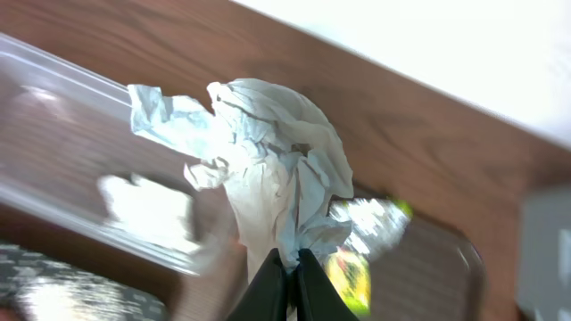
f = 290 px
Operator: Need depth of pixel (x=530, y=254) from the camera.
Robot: 0.393 m, roughly.
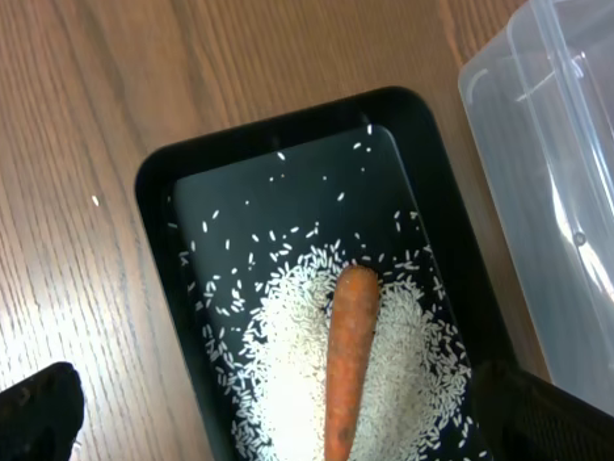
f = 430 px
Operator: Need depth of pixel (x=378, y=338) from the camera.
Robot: 0.287 m, roughly.
